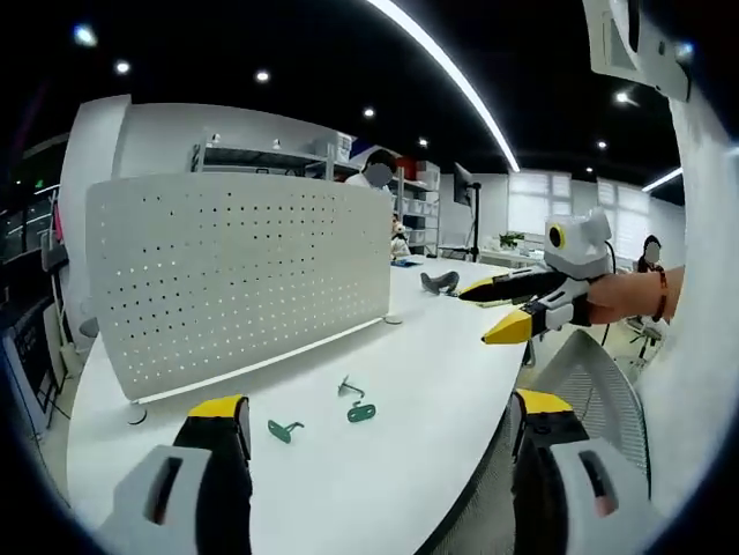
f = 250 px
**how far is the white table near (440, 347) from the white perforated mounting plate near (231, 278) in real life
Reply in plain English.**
Roughly 0.47 m.

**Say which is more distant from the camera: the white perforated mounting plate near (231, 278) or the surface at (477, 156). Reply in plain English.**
Looks like the surface at (477, 156).

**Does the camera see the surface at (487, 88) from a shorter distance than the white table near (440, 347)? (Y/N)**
N

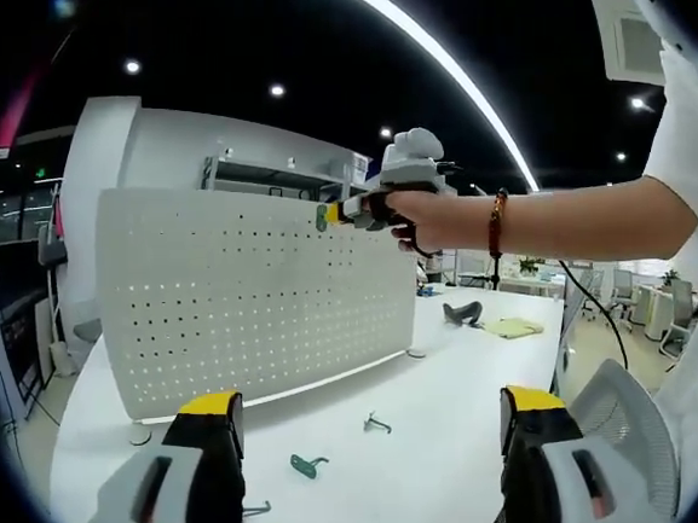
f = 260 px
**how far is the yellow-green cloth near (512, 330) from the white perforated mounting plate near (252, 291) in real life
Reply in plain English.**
Roughly 0.90 m.

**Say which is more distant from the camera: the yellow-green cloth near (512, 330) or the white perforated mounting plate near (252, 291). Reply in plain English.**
Looks like the yellow-green cloth.

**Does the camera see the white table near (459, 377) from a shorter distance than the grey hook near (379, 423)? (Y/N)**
N

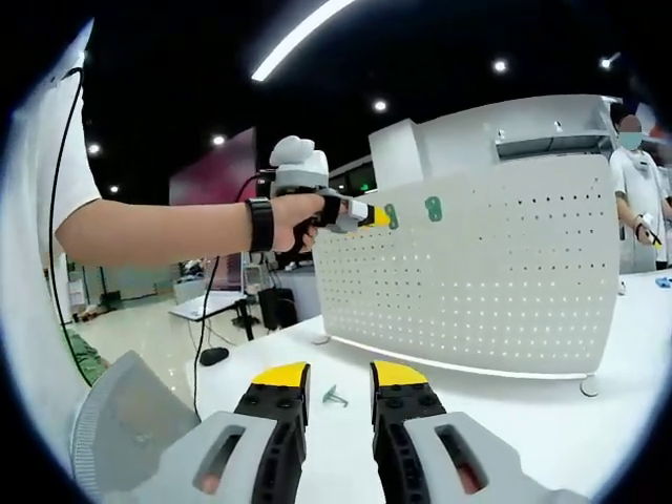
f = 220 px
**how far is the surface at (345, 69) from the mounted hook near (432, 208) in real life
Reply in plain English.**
Roughly 2.48 m.

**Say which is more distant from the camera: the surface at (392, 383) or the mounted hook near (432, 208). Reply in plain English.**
Looks like the mounted hook near (432, 208).

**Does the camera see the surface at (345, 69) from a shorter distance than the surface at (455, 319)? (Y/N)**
N

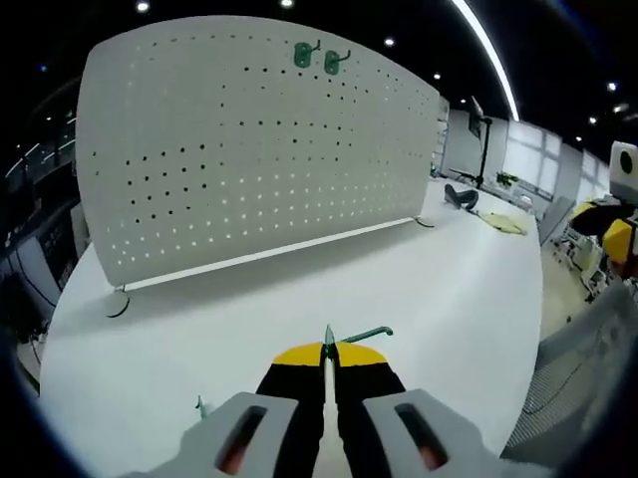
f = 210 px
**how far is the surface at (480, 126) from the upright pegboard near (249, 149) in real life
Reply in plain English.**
Roughly 2.35 m.

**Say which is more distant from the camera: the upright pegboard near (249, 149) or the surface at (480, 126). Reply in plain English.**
Looks like the surface at (480, 126).

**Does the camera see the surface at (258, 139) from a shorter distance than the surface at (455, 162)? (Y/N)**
Y

